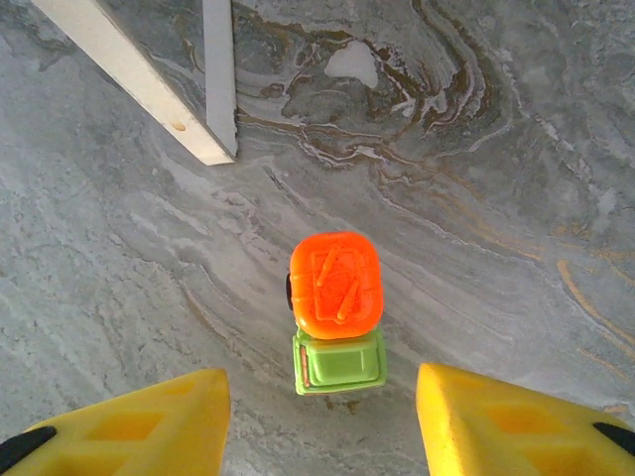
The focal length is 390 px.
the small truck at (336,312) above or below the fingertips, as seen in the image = above
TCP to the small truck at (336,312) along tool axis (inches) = 0.6
